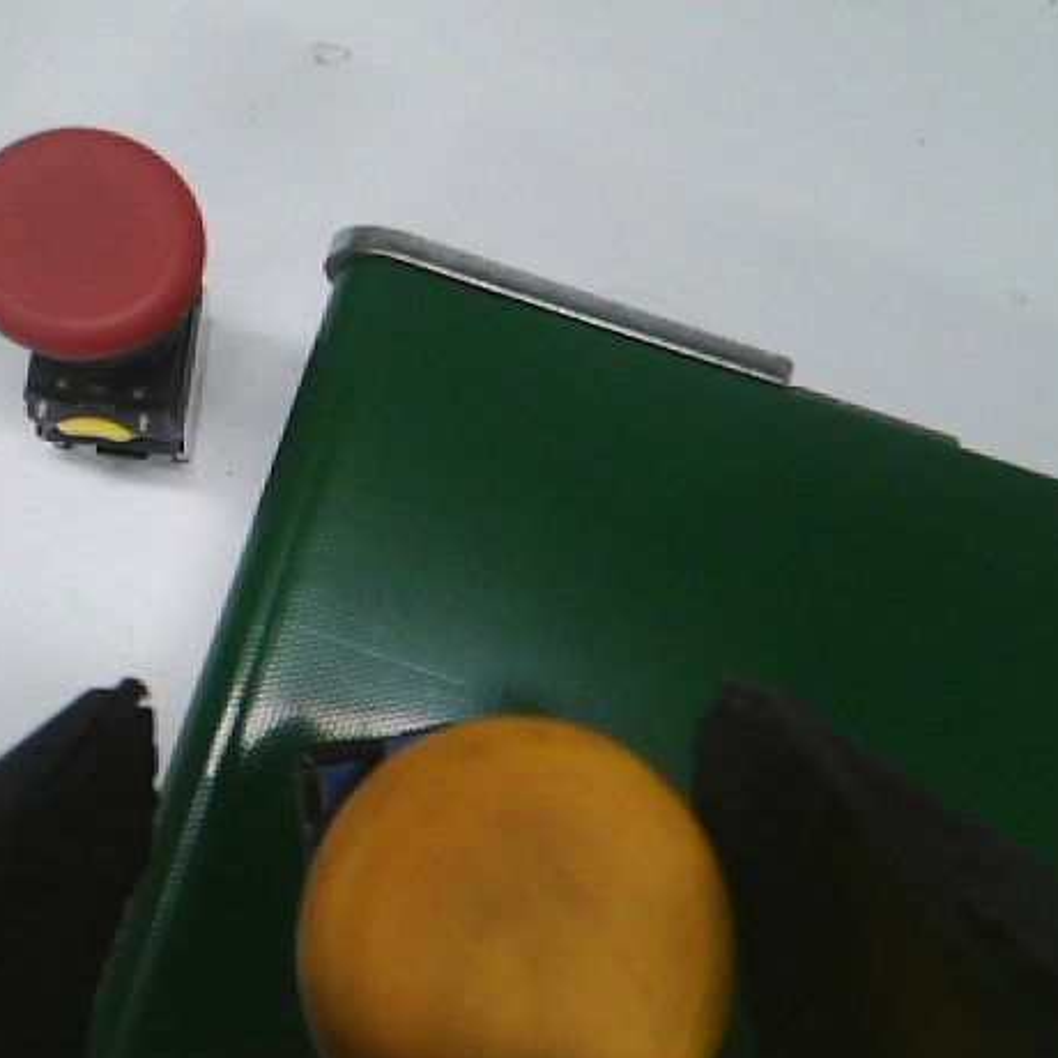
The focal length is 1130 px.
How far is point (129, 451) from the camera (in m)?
0.237
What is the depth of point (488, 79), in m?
0.279
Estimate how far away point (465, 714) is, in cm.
17.4
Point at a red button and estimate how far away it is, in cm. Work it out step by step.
Position in the image: (77, 228)
Edges: (79, 129), (79, 359)
Span in the image = 359 - 129 = 230 px
Physical span ≈ 3.8 cm
Depth = focal length × physical span / span in the image = 1130 × 3.8 / 230 = 18.7 cm
